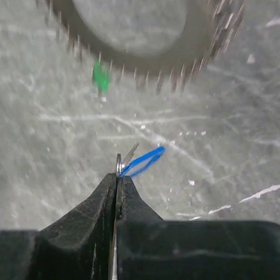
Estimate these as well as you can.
camera-to-surface at (x=67, y=164) distance (centimeters)	38.3
the surface at (x=212, y=22) depth estimate (centimeters)	16.9
camera range to the surface at (x=26, y=196) (centimeters)	37.1
the surface at (x=8, y=53) distance from viewpoint (centimeters)	42.1
the blue tag at pixel (x=144, y=160) range from camera (centimeters)	38.9
depth reading for the surface at (x=171, y=215) (centimeters)	37.1
